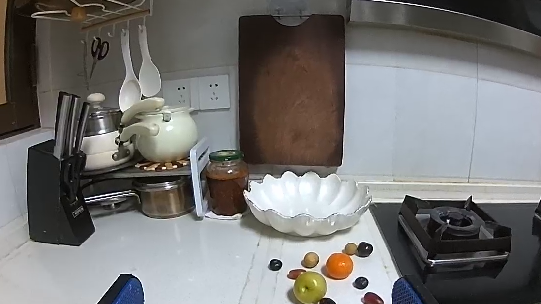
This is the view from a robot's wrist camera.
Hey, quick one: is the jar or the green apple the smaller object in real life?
the green apple
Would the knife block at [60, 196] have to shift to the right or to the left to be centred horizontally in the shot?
right
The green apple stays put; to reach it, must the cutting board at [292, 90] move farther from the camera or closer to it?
closer
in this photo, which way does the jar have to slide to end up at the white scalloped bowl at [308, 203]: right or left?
right
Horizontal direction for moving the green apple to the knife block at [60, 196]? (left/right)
left
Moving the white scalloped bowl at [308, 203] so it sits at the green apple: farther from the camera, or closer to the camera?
closer
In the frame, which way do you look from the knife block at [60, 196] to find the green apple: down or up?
down
